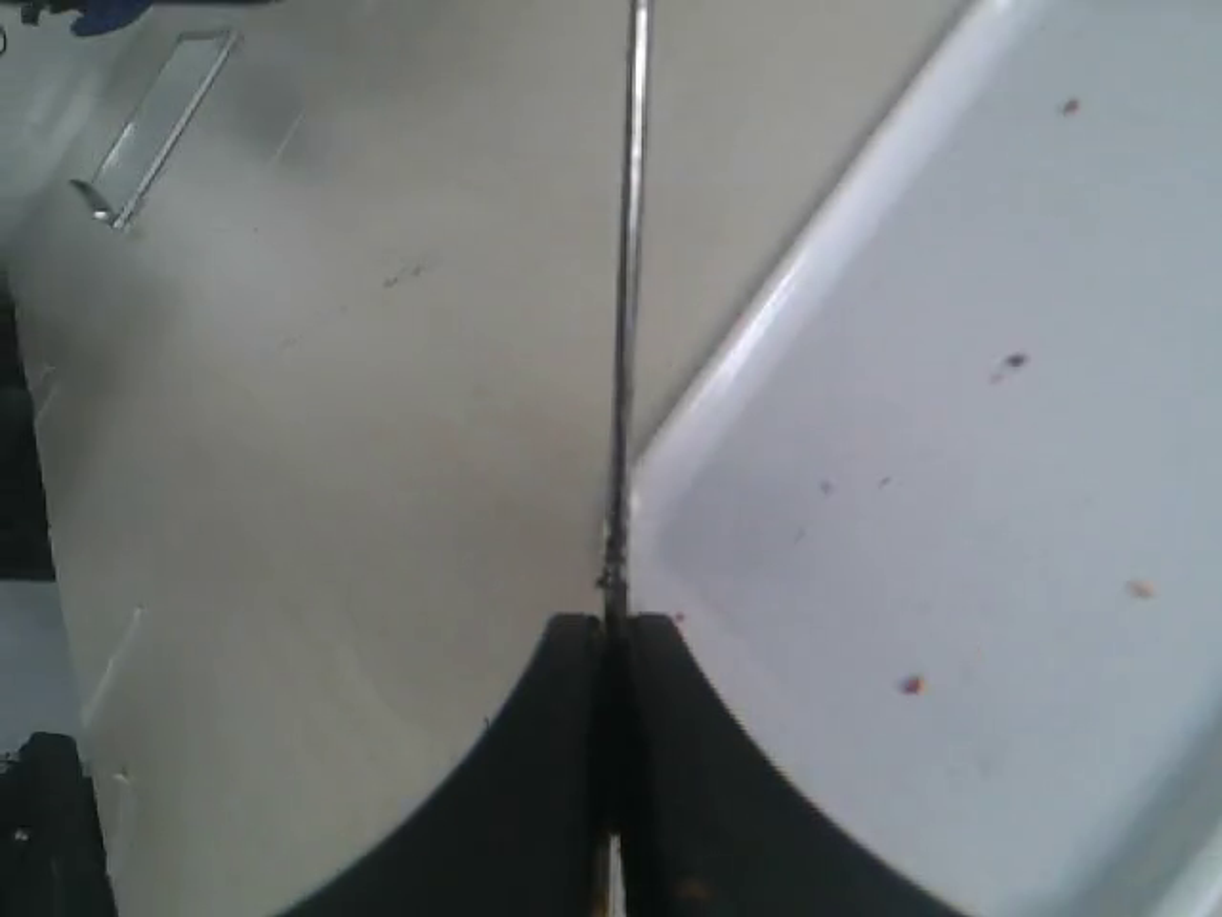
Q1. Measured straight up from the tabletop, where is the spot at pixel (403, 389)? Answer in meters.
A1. 0.000

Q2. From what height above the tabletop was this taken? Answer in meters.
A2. 0.226

